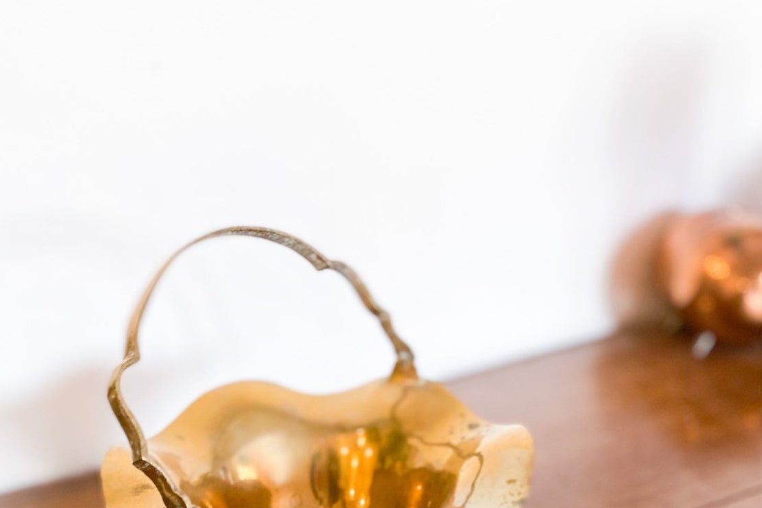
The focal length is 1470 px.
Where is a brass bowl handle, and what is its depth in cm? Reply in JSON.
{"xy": [134, 356], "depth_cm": 36.4}
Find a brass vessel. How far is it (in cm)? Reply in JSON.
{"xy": [316, 498], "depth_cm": 43.1}
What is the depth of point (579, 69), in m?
0.566
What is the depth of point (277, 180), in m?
0.515
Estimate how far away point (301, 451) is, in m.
0.435
